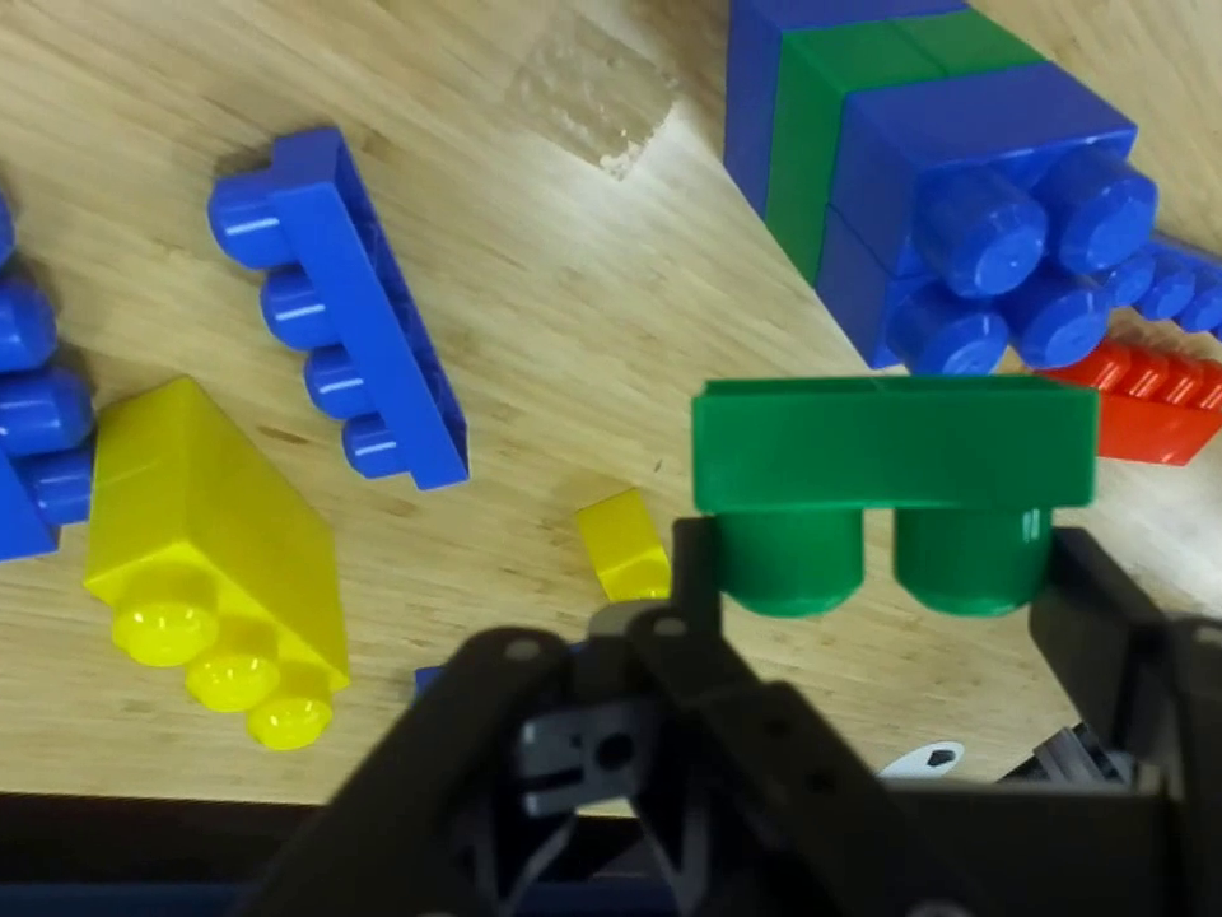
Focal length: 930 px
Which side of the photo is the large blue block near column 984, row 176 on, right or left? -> Right.
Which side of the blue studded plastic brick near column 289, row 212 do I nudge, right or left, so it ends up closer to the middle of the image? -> Left.
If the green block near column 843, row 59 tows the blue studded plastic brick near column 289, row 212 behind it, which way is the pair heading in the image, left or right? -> Right.
